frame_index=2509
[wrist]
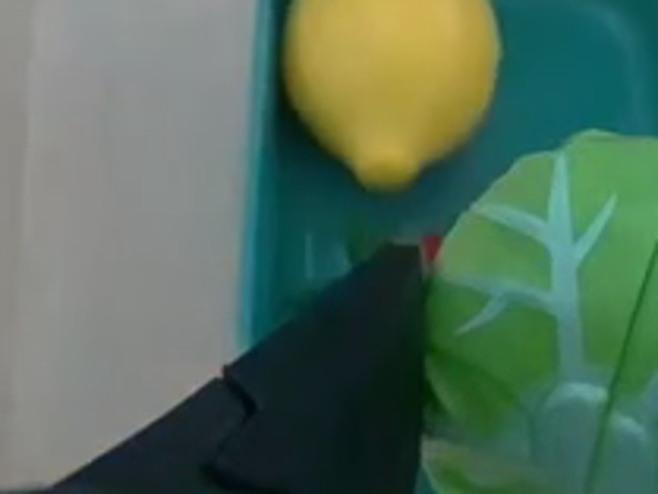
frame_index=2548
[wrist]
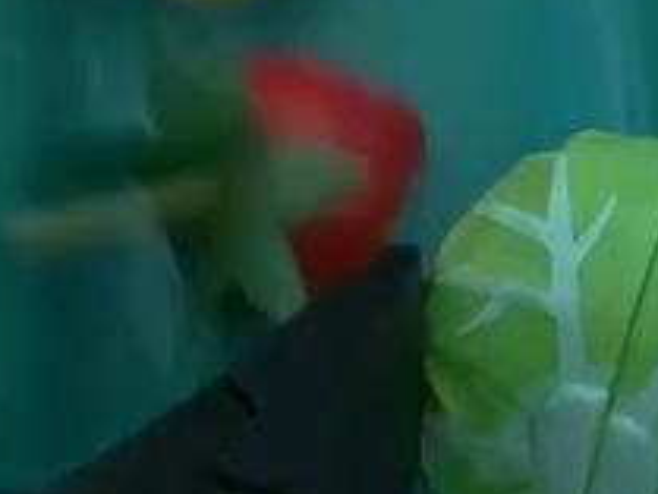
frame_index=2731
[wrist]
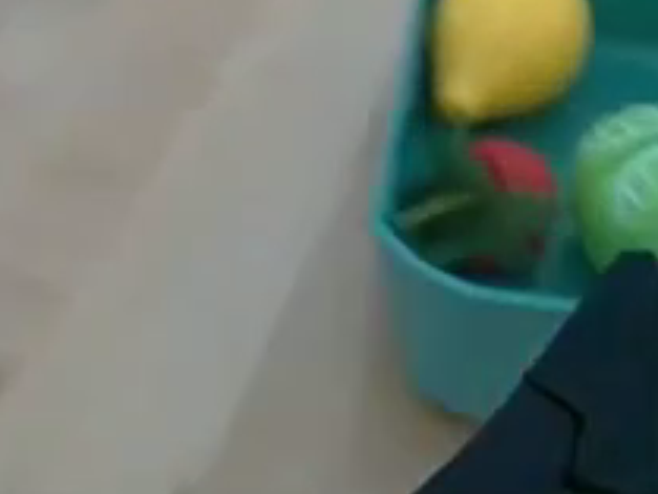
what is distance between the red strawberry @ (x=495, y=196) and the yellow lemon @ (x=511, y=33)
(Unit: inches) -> About 2 inches.
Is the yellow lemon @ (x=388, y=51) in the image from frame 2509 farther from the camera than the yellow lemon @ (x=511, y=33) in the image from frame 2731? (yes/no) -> No.
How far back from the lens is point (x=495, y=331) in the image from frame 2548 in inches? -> About 4 inches.
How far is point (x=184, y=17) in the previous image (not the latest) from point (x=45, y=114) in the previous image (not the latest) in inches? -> About 1 inch.
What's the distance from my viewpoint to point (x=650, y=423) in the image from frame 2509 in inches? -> About 4 inches.
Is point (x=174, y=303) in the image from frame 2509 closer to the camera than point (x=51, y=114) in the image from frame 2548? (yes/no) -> No.
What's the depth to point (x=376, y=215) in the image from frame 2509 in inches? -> About 9 inches.
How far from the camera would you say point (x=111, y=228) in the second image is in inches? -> About 6 inches.
